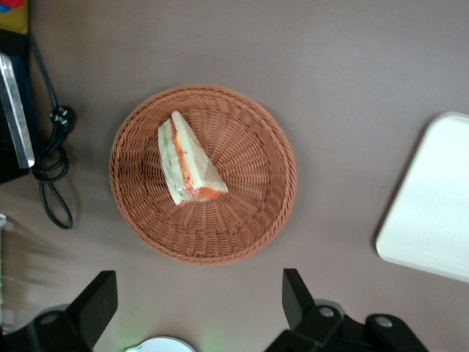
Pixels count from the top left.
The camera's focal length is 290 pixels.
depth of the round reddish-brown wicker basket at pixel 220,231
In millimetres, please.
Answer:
Somewhere near 513 mm.
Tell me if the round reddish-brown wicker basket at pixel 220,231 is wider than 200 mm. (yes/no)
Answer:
Yes.
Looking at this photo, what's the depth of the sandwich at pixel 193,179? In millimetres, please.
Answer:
Approximately 375 mm.
